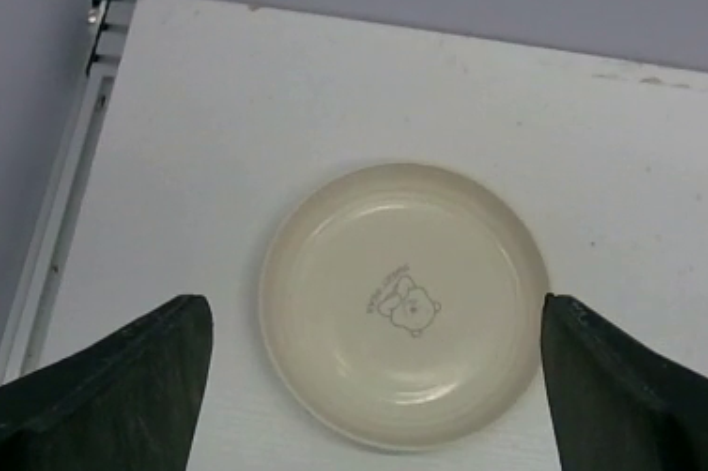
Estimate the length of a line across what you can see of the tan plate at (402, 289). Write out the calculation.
Actual size: about 19.2 cm
Edge pixels: (385, 447), (418, 165)
Size in pixels = sqrt((418 - 385)^2 + (447 - 165)^2) = 284 px
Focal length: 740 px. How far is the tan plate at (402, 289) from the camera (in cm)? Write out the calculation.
Distance = focal length * actual size / size in pixels = 740 * 19.2 / 284 = 50.0 cm
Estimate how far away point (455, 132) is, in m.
0.557
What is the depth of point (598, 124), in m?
0.572
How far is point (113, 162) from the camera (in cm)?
52.0
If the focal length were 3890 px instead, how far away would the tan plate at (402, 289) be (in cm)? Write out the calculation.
Distance = focal length * actual size / size in pixels = 3890 * 19.2 / 284 = 263.0 cm
